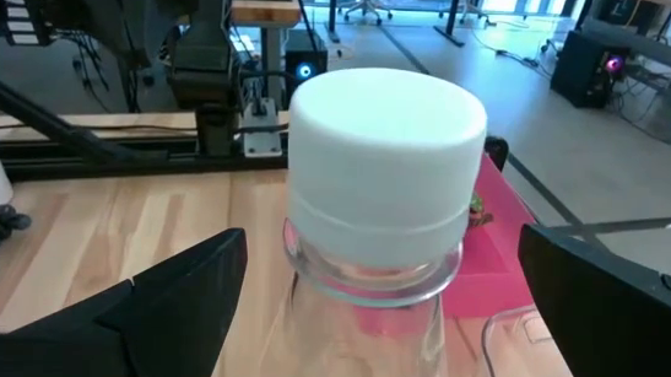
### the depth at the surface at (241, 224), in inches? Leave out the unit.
18.5

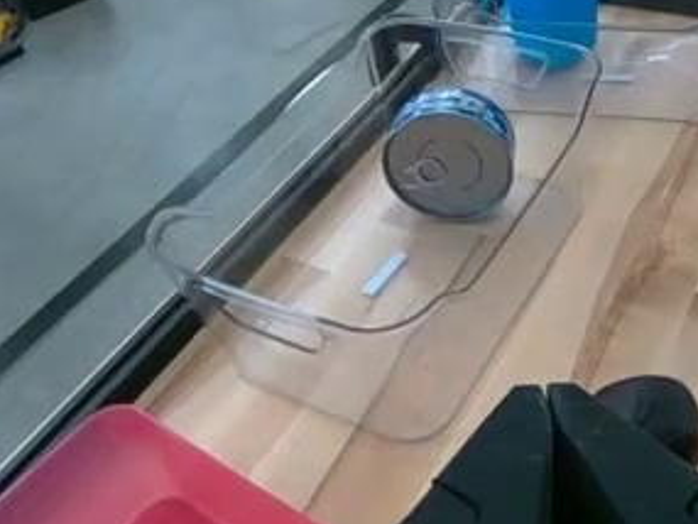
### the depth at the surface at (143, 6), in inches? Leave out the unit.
116.1

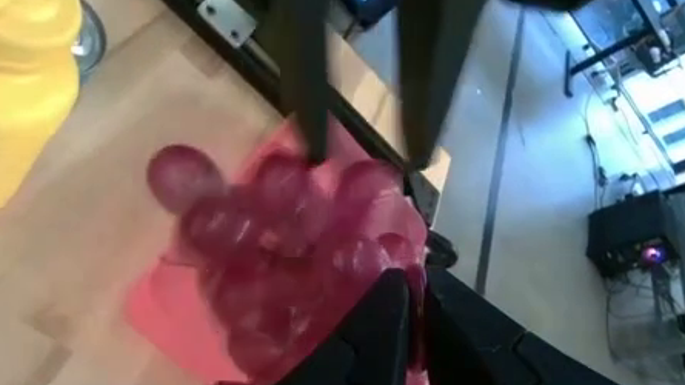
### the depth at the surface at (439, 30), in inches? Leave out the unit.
4.9

